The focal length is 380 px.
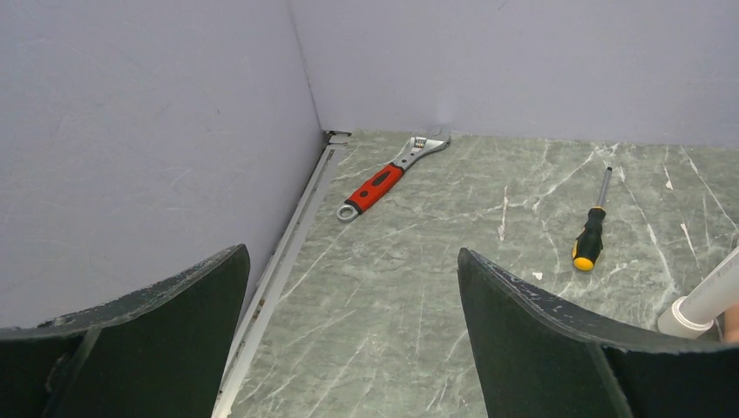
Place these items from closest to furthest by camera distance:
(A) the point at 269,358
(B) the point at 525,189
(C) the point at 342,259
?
(A) the point at 269,358 < (C) the point at 342,259 < (B) the point at 525,189

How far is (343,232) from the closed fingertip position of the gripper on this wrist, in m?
0.410

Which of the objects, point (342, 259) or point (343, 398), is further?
point (342, 259)

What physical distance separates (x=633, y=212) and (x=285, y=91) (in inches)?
21.14

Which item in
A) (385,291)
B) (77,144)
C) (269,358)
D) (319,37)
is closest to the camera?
(77,144)

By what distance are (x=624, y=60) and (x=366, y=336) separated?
1.669ft

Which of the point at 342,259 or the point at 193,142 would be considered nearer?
the point at 193,142

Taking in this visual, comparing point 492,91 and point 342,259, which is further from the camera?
point 492,91

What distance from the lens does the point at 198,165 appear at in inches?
16.68

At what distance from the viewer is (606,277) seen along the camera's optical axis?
0.455 m

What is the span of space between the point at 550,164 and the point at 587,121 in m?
0.092

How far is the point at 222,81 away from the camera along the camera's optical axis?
1.478 ft

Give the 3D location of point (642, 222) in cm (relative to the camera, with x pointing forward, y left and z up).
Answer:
(49.7, -36.6, -1.5)

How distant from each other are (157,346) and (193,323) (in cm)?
1.7

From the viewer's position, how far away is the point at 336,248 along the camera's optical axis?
542 mm

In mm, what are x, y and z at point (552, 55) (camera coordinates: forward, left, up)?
(533, -263, 223)

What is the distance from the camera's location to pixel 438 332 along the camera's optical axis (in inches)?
17.36

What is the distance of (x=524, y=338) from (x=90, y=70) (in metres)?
0.363

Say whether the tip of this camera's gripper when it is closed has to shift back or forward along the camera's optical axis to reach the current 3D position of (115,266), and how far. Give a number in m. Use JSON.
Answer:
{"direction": "forward", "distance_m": 0.185}

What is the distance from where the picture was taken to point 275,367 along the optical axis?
0.442 metres

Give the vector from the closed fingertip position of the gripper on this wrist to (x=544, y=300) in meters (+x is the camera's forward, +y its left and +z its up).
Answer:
(-0.057, -0.049, -0.005)

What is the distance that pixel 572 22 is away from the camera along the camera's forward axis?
494 mm

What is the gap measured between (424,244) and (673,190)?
359mm

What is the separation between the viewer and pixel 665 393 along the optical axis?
0.049 metres

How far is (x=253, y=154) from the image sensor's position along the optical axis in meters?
0.524

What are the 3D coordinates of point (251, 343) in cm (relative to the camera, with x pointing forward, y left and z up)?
(46.6, 14.6, -16.4)

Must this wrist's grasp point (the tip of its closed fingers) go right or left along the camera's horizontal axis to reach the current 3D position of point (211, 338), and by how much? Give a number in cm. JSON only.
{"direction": "left", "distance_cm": 4.2}
